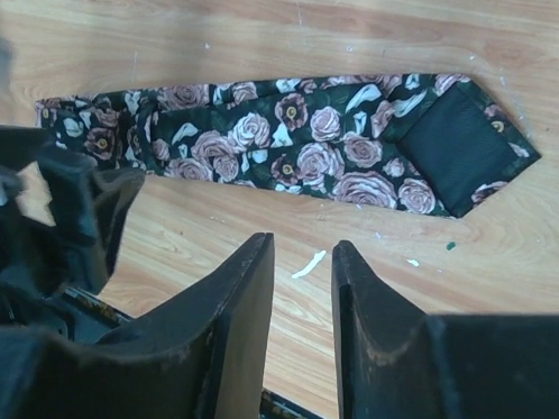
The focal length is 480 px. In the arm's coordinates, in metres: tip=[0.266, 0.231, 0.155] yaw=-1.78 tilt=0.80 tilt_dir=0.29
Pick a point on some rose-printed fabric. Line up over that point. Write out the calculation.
Rose-printed fabric: at (290, 135)
Spot straight below the gripper: (421, 175)
Gap right in the image: about -0.080 m
Gap up in the image: about 0.021 m
Image right, in the arm's axes = (cos(yaw), sin(yaw)) = (cos(-1.78), sin(-1.78)) = (-0.208, -0.978)
Image up, in the arm's axes = (-sin(yaw), cos(yaw)) = (0.978, -0.208)
Move = gap right * image right + gap up * image up = -0.080 * (-0.208, -0.978) + 0.021 * (0.978, -0.208) = (0.037, 0.074) m
Target = tip + move = (0.266, 0.231) + (0.037, 0.074) = (0.303, 0.305) m
Length of the move = sqrt(0.037^2 + 0.074^2) = 0.083 m
Lined up before moving (within 0.02 m)? 0.083 >= 0.02, so no
